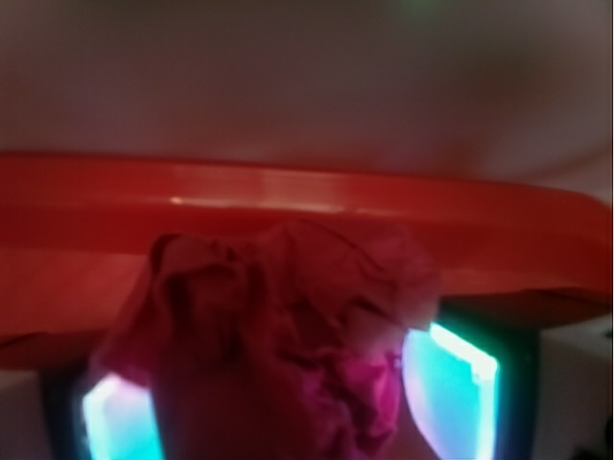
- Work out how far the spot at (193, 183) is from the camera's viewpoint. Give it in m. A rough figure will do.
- about 0.06 m
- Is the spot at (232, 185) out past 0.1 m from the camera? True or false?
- false
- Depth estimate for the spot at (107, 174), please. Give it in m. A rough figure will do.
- about 0.06 m
